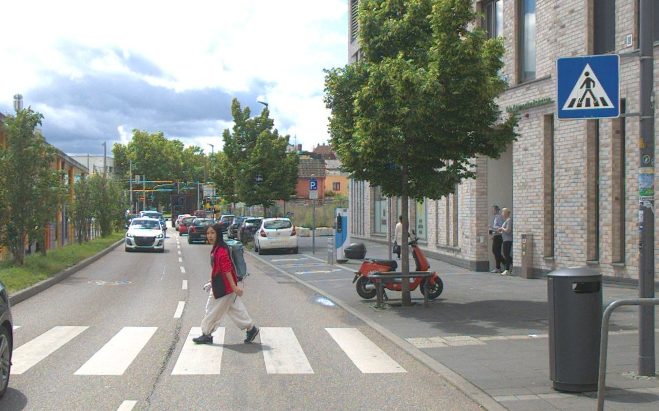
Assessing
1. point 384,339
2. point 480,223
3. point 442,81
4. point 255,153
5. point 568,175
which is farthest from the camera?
point 255,153

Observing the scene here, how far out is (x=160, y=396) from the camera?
744 cm

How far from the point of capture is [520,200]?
2111 cm

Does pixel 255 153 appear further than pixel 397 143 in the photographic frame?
Yes

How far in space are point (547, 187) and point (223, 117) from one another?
26033mm

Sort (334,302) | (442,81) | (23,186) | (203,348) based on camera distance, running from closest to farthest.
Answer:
1. (203,348)
2. (442,81)
3. (334,302)
4. (23,186)

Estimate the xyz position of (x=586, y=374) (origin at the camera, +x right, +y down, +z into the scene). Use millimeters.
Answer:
(2280, 1432, 7435)

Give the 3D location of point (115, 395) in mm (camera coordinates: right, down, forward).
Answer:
(-1937, 1638, 7512)

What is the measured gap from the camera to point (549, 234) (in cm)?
2001

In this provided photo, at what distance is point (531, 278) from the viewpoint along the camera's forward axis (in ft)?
66.2

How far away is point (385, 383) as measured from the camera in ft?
27.0

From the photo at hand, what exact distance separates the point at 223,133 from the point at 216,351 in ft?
102

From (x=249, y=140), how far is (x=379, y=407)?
1410 inches

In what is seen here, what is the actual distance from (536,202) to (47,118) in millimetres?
12642

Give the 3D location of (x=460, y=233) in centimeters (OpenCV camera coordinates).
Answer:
(407, 83, 2614)

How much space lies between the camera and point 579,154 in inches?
738

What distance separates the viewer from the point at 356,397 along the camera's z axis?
7551 mm

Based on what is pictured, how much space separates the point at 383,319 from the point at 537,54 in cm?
970

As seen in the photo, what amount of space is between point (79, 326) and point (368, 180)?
5.90 metres

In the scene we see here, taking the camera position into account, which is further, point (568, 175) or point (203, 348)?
point (568, 175)

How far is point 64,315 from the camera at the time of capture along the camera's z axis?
13822 millimetres

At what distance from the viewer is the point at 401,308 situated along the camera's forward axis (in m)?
14.7

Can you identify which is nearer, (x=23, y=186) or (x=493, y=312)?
(x=493, y=312)
